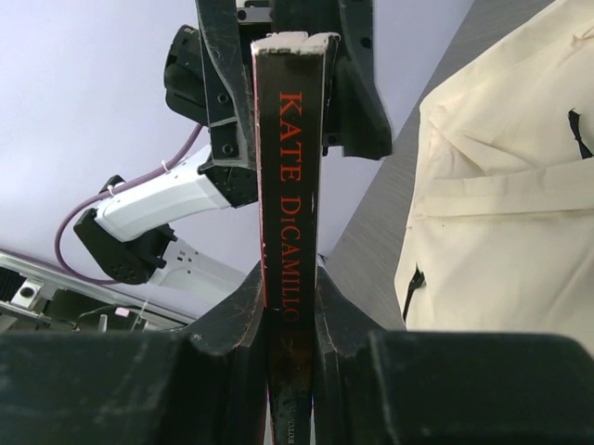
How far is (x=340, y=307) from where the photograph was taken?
0.093 meters

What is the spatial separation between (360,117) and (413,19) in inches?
29.49

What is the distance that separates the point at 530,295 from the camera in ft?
0.989

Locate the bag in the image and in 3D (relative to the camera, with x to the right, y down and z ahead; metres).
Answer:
[502, 204], at (0.197, -0.017, 0.347)

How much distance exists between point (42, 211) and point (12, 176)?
0.286 ft

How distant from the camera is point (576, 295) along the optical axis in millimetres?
278

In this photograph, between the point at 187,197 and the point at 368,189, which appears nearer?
the point at 187,197

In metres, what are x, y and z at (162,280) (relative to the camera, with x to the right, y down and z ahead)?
(-0.193, 0.083, 0.515)

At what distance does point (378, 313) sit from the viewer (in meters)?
0.576

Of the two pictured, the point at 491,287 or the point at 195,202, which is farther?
the point at 195,202

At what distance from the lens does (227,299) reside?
0.319 feet

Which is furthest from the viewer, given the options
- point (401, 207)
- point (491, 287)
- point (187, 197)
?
point (401, 207)

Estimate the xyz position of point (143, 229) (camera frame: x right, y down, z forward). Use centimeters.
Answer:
(-19.0, 0.9, 44.3)

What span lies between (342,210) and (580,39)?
589 mm

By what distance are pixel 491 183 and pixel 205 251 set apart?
0.672m

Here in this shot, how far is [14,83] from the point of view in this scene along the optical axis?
68.3 centimetres

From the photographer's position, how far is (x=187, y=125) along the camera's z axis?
0.750 meters

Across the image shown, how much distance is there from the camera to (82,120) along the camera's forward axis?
28.41 inches
